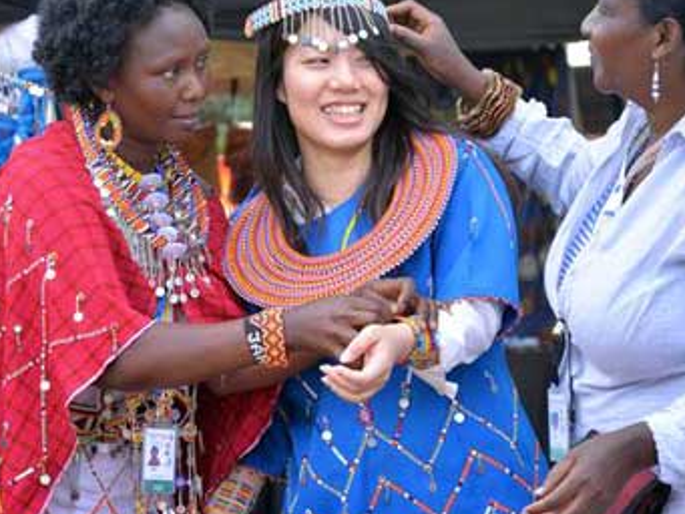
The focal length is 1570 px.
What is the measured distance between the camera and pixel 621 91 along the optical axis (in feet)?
9.38

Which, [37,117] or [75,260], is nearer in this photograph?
[75,260]

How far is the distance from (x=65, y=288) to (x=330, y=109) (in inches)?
24.7

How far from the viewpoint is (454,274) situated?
294 centimetres

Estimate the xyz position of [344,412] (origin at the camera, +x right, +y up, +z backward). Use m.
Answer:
(0.00, -0.29, -2.97)

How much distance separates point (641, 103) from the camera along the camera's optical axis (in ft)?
9.32

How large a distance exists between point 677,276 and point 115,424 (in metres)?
1.11

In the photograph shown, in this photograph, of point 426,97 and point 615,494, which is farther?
point 426,97

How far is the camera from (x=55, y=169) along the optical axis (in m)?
2.95

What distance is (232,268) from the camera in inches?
123

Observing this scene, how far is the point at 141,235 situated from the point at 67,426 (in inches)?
15.7

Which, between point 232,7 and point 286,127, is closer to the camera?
point 286,127

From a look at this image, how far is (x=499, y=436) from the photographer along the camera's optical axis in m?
2.96

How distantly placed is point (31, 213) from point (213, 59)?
3.62 meters

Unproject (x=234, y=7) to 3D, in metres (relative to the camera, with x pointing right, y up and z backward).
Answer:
(-0.36, 0.83, -5.20)

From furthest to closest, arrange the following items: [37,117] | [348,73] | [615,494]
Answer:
[37,117] > [348,73] > [615,494]

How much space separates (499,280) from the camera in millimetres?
2913

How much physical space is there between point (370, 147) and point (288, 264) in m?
0.30

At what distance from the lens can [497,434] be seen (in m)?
2.96

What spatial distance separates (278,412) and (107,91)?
73cm

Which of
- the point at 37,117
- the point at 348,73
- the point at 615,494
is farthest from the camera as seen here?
the point at 37,117

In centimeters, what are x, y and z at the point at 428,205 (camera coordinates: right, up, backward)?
(16, 10, -297)

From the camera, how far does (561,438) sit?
285cm
